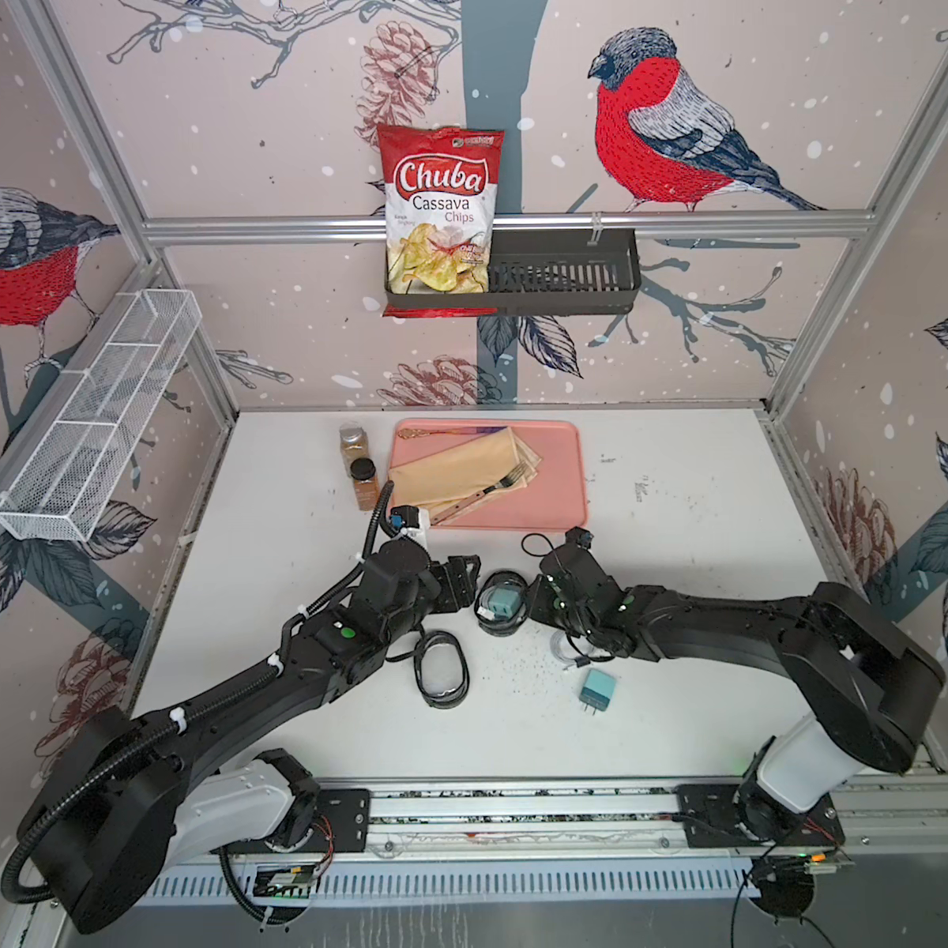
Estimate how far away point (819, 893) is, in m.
0.702
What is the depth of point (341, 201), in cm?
93.4
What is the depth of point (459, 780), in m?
0.791
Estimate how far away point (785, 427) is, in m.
1.251
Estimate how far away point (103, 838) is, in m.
0.403
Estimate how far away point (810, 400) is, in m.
1.174
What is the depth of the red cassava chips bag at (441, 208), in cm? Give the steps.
Edges: (383, 208), (499, 208)
Real size ≈ 17.5 cm
Size in pixels = 499 − 383 = 116 px
Focal length ≈ 570 px
Depth = focal length × real size ÷ size in pixels = 570 × 17.5 ÷ 116 = 86.0 cm
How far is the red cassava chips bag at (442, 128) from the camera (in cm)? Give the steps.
Edges: (378, 125), (505, 132)
Real size ≈ 18.6 cm
Size in pixels = √((505 − 378)² + (132 − 125)²) = 127 px
Depth = focal length × real size ÷ size in pixels = 570 × 18.6 ÷ 127 = 83.5 cm
